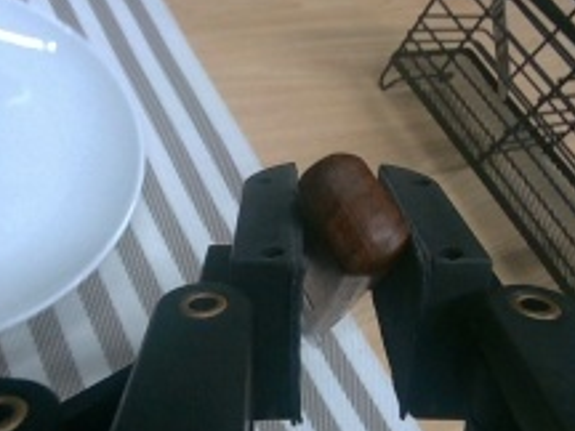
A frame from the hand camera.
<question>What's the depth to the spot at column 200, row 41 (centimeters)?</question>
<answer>36.3</answer>
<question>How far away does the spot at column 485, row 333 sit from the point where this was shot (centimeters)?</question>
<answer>7.1</answer>
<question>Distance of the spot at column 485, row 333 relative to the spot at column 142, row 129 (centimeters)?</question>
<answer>23.5</answer>
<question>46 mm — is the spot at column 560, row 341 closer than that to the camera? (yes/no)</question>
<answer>No</answer>
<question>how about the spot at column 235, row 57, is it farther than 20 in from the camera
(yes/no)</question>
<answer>No</answer>
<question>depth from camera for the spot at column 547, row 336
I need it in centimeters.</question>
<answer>6.5</answer>
